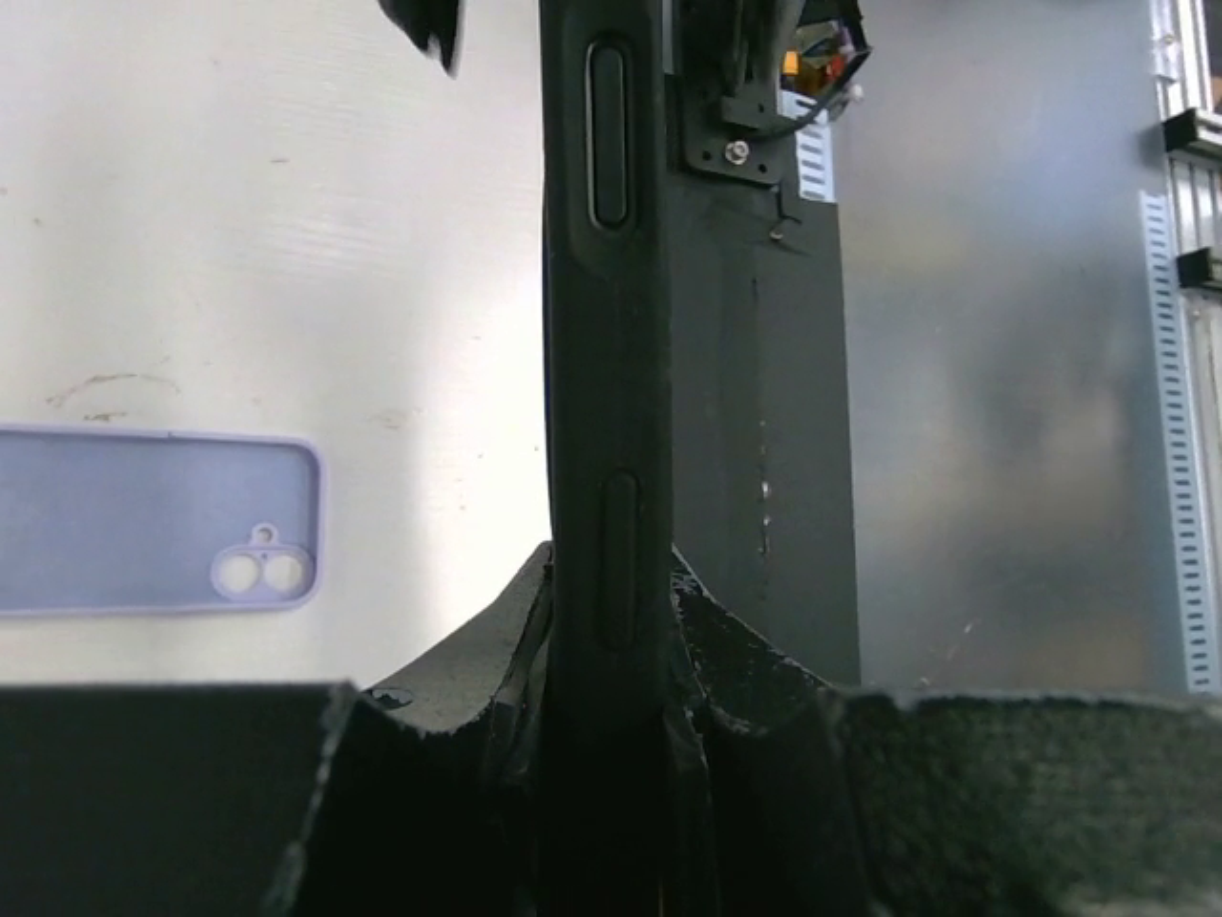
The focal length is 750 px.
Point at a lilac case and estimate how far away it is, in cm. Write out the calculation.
Position in the image: (121, 520)
Edge pixels: (161, 432), (161, 612)
Span in pixels = 612 - 432 = 180 px
Actual span ≈ 7.5 cm
Depth = focal length * actual span / span in pixels = 750 * 7.5 / 180 = 31.2 cm
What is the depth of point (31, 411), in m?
0.30
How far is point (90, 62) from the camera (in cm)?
32.5
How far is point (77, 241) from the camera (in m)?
0.31
